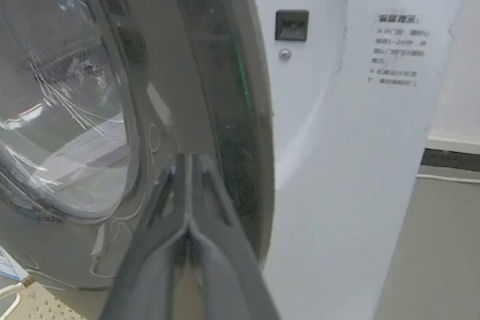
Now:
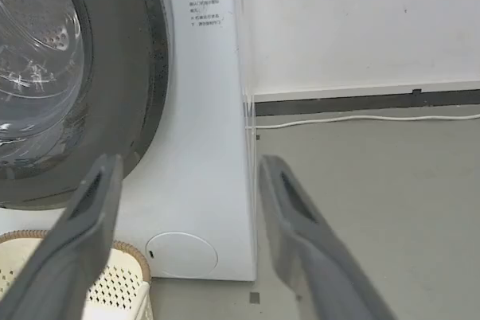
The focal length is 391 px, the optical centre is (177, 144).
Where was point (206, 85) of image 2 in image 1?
[362, 164]
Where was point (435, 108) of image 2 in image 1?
out of view
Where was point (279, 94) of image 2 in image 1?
hidden
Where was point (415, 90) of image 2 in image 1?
out of view
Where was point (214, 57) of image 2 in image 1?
[388, 131]
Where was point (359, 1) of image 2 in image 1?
out of view
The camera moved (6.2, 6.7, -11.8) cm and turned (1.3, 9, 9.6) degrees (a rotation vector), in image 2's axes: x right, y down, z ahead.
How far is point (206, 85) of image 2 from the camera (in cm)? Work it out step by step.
Same point in image 1: (362, 164)
Lens distortion: small
Without the rotation = (362, 164) rotated by (-1.3, -9, -9.6) degrees = (293, 147)
Parallax in x = 293 − 206 = 87 px
Pixels from centre = 293 − 177 = 116 px
Depth = (focal length × move right − pixels from centre × move ahead) / parallax = (391 × 6.2 − 116 × (-11.8)) / 87 = (2424.2 − (-1368.8)) / 87 = 3793 / 87 = 43.6 cm
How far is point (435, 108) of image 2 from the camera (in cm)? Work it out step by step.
Same point in image 1: out of view, so can't triangulate
Estimated depth ≈ 93.8 cm
